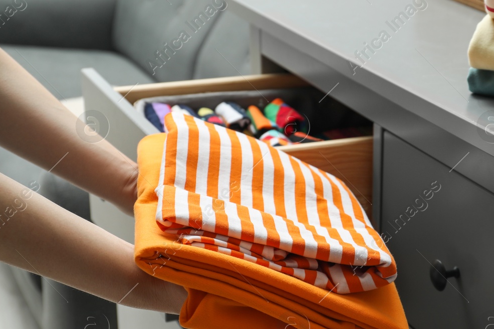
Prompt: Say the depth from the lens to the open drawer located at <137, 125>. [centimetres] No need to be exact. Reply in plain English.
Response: 128 cm from the camera.

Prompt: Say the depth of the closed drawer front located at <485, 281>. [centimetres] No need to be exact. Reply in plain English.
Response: I'd say 112 cm.

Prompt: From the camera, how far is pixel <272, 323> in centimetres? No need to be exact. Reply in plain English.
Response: 103 cm.

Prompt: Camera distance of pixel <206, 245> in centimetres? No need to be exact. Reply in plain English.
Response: I'd say 101 cm.

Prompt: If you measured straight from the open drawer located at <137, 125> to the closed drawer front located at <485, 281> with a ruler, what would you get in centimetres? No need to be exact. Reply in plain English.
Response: 45 cm

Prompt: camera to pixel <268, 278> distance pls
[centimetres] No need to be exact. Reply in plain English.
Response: The depth is 100 cm.

